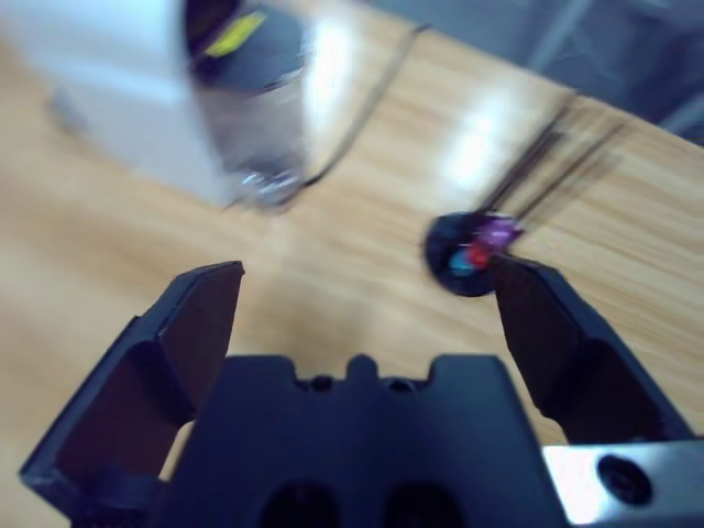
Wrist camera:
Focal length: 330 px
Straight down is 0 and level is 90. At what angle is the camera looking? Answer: Around 23 deg
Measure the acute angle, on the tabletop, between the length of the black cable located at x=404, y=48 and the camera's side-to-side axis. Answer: Around 61 deg
